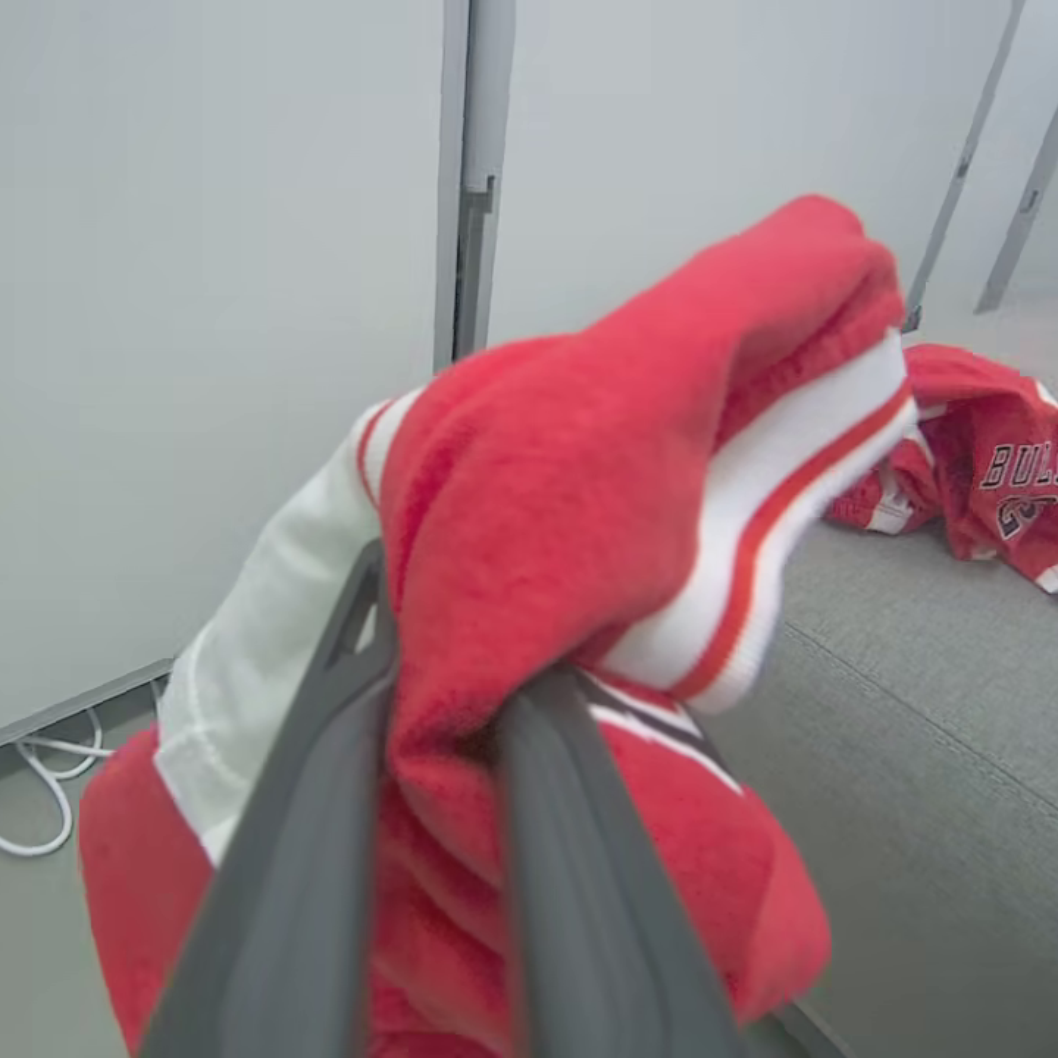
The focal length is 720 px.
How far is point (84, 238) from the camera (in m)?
0.498
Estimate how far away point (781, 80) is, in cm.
84.1
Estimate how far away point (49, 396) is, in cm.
53.2
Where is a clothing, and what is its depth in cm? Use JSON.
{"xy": [994, 468], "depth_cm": 36.9}
